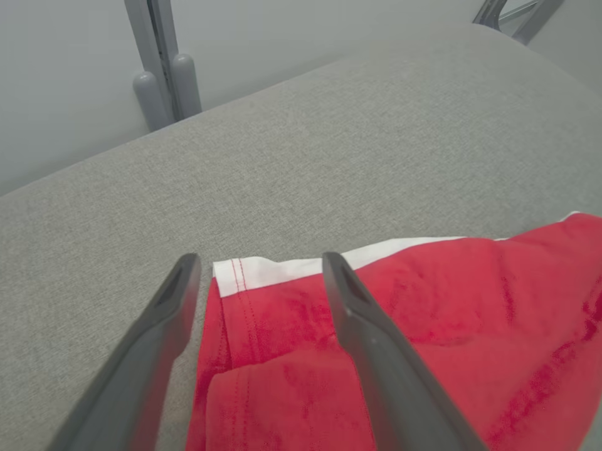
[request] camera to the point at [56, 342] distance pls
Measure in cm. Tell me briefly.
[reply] Looking through the camera, the point at [56, 342] is about 16.5 centimetres away.
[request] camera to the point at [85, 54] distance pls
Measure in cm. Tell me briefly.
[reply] Looking through the camera, the point at [85, 54] is about 37.8 centimetres away.
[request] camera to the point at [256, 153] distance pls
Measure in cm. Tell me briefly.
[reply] Looking through the camera, the point at [256, 153] is about 26.2 centimetres away.
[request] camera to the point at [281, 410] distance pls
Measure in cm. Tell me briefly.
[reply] Looking through the camera, the point at [281, 410] is about 13.4 centimetres away.
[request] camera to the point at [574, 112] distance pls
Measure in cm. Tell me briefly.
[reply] Looking through the camera, the point at [574, 112] is about 36.6 centimetres away.
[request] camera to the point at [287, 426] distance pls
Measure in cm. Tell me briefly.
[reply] Looking through the camera, the point at [287, 426] is about 13.1 centimetres away.
